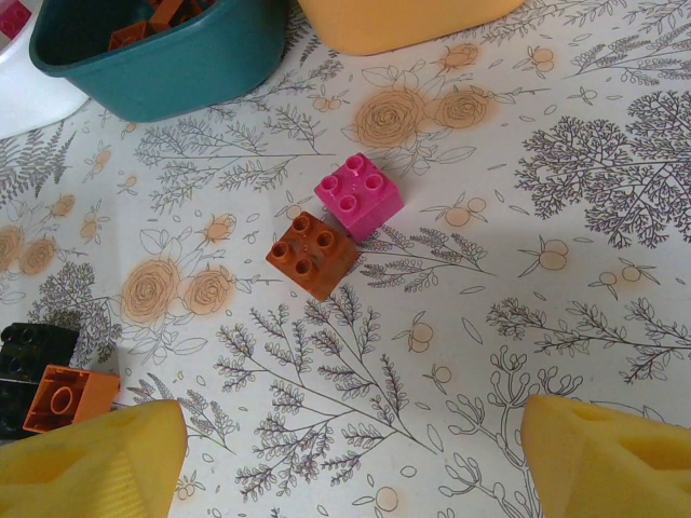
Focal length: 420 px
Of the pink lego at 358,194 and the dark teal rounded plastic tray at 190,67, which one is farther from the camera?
The dark teal rounded plastic tray
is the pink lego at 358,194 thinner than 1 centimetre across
No
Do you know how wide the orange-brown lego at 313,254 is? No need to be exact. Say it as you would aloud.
Four centimetres
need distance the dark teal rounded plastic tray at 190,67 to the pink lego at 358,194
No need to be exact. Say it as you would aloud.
Fourteen centimetres
